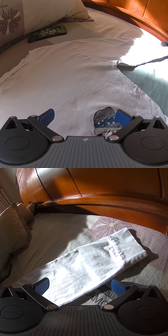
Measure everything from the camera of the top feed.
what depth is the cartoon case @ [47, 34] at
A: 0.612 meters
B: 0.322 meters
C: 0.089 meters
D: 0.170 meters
B: 0.322 meters
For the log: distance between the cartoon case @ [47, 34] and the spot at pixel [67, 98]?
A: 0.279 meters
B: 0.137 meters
A: 0.279 meters
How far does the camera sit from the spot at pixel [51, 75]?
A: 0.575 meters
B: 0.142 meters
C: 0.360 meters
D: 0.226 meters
D: 0.226 meters
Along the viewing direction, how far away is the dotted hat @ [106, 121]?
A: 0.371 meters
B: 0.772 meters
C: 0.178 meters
C: 0.178 meters
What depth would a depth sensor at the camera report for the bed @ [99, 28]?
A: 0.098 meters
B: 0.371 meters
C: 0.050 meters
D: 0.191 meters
B: 0.371 meters
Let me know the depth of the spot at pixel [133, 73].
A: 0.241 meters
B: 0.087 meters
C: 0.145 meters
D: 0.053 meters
A: 0.241 meters
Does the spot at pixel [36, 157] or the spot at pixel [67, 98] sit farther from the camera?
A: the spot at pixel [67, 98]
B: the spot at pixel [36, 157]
A: the spot at pixel [67, 98]
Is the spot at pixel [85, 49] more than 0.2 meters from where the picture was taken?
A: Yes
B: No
A: Yes
